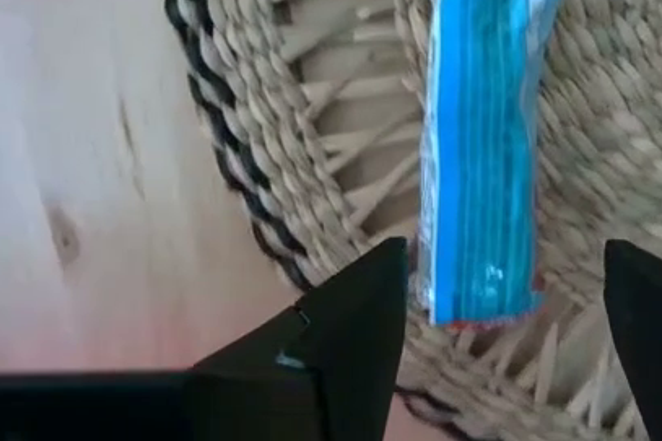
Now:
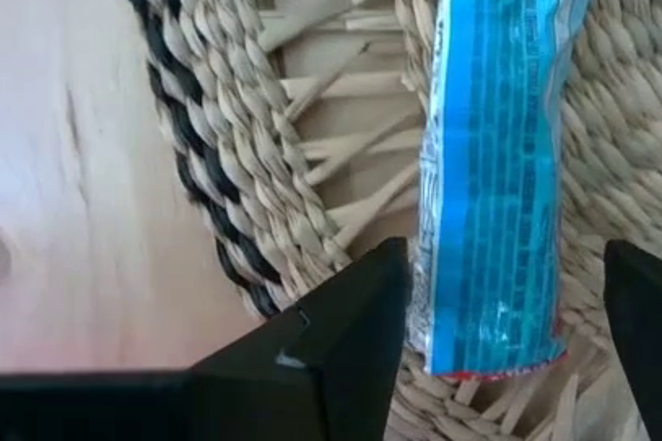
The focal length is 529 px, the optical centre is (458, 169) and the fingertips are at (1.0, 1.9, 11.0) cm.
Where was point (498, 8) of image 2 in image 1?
[479, 27]
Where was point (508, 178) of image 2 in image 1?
[491, 163]
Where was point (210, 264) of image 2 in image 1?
[248, 242]
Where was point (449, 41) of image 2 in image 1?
[440, 55]
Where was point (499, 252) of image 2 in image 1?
[486, 223]
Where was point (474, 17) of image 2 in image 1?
[459, 36]
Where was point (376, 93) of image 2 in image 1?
[381, 94]
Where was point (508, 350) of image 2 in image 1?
[496, 302]
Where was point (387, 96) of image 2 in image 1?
[391, 96]
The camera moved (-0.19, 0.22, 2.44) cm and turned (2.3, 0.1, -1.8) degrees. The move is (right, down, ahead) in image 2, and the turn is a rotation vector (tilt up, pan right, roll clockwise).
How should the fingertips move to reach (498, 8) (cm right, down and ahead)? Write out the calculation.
Match in image 1: (479, 27)
Lens distortion: small
Corrected for the turn = (479, 27) rotated by (-2.3, -0.1, 1.8) degrees = (482, 50)
Parallax in y = 50 - 8 = 42 px
Pixels from centre = 50 - 169 = -119 px
Depth = (focal length * move down - pixels from centre * move ahead) / parallax = (529 * 0.22 - (-119) * 2.44) / 42 = (116.38 - (-290.36)) / 42 = 406.74 / 42 = 9.7 cm
Right of the camera = (x - centre x) * depth / focal length = (498 - 458) * 9.7 / 529 = 0.7 cm
Down from the camera = (y - centre y) * depth / focal length = (8 - 169) * 9.7 / 529 = -3.0 cm
From the fingertips = (right, down, depth) - fingertips = (0.7, -3.0, 9.7) - (1.0, 1.9, 11.0) = (-0.3, -4.9, -1.3) cm
Would the fingertips close on that exact spot? no
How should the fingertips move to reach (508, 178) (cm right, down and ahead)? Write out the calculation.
Match in image 1: (491, 163)
Lens distortion: small
Corrected for the turn = (491, 163) rotated by (-2.3, -0.1, 1.8) degrees = (490, 185)
Parallax in x = 490 - 508 = -18 px
Pixels from centre = 490 - 458 = 32 px
Depth = (focal length * move right - pixels from centre * move ahead) / parallax = (529 * (-0.19) - 32 * 2.44) / (-18) = (-100.51 - 78.08) / (-18) = -178.59 / (-18) = 9.9 cm
Right of the camera = (x - centre x) * depth / focal length = (508 - 458) * 9.9 / 529 = 0.9 cm
Down from the camera = (y - centre y) * depth / focal length = (178 - 169) * 9.9 / 529 = 0.2 cm
From the fingertips = (right, down, depth) - fingertips = (0.9, 0.2, 9.9) - (1.0, 1.9, 11.0) = (-0.1, -1.7, -1.1) cm
Would the fingertips close on that exact spot? no
